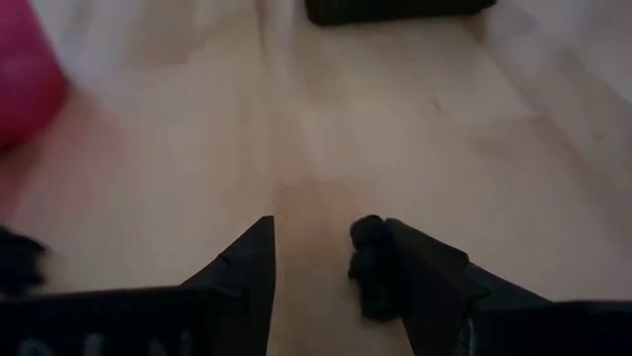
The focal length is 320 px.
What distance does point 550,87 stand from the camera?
0.160 m

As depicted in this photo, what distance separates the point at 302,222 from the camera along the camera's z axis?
12.1cm

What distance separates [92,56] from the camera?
19.2cm

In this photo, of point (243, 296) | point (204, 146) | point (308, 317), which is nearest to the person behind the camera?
point (243, 296)

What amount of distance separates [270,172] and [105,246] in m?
0.068

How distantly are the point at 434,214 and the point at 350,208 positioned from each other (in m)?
0.032

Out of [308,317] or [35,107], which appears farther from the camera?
[35,107]

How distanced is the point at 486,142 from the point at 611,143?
0.053 metres

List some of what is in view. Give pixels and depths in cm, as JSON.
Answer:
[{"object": "small black trinket", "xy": [367, 259], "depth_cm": 10.8}]

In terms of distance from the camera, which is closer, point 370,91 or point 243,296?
point 243,296

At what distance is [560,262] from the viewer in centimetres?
10.8

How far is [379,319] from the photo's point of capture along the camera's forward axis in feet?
0.328

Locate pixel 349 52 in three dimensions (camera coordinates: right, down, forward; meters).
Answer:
(0.018, -0.073, 0.183)

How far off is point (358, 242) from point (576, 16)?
20.9 cm

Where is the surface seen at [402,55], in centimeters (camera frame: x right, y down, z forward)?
(4.7, -7.0, 17.9)

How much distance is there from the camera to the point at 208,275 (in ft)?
0.211

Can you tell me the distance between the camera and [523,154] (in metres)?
0.135

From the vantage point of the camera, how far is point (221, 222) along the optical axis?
0.122 m
